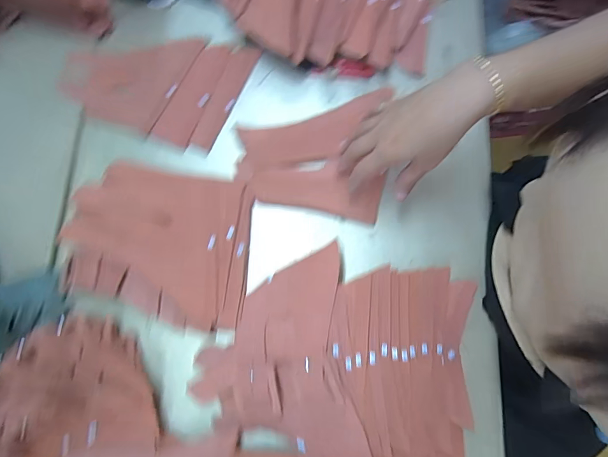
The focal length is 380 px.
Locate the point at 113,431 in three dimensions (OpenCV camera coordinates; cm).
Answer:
(-19.8, 21.1, 40.1)

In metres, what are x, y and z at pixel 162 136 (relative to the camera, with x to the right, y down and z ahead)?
(-0.183, -0.118, 0.497)

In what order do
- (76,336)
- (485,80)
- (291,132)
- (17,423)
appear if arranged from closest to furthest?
1. (485,80)
2. (17,423)
3. (76,336)
4. (291,132)

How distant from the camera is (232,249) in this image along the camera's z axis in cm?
45.0

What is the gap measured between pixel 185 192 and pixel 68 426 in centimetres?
27.6

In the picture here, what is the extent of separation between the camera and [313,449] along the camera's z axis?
1.271ft

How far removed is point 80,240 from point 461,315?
42.8 cm

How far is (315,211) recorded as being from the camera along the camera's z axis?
47.5 cm

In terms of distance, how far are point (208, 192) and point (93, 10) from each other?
29.3 centimetres

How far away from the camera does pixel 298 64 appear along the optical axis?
19.13 inches

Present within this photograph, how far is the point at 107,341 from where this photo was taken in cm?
41.3

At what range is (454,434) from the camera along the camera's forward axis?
0.40 metres

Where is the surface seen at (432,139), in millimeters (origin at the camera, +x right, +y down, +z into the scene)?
(114, -79, 342)

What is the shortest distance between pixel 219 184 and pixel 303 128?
0.409 ft

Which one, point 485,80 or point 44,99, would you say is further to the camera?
point 44,99

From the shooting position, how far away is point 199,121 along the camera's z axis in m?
0.51

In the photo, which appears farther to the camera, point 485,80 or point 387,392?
point 387,392

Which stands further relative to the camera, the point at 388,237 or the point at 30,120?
the point at 30,120

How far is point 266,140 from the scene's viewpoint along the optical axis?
48.1cm

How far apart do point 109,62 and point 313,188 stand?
0.33 metres

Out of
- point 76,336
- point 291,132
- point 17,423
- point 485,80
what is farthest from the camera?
point 291,132

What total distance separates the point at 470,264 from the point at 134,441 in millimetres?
408

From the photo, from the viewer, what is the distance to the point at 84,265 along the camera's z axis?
424 millimetres
